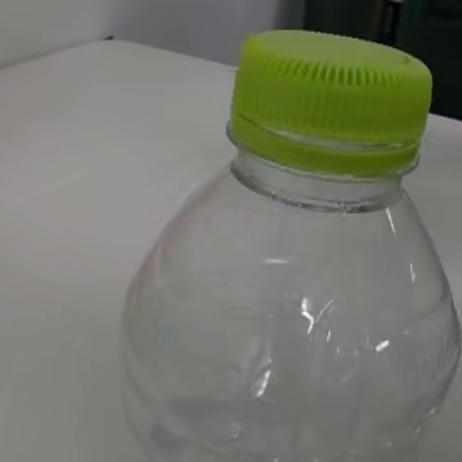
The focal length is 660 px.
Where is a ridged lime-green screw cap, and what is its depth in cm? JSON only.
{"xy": [297, 100], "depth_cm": 9.5}
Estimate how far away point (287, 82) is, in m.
0.094
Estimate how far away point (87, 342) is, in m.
0.350
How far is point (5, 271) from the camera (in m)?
0.395
